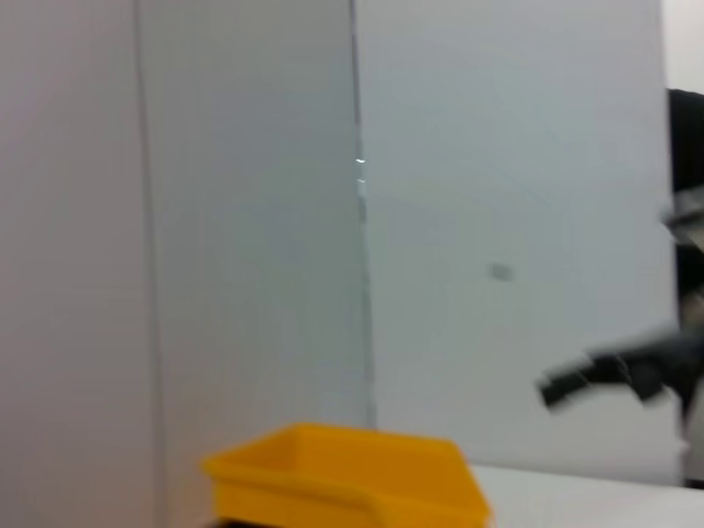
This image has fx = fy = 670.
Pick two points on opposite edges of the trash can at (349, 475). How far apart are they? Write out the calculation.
Actual span ≈ 23.0 cm
Edge pixels: (209, 475), (473, 475)
Apparent span = 473 − 209 = 264 px
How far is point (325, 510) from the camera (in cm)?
52.1
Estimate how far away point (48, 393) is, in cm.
54.7
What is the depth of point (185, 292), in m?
0.672
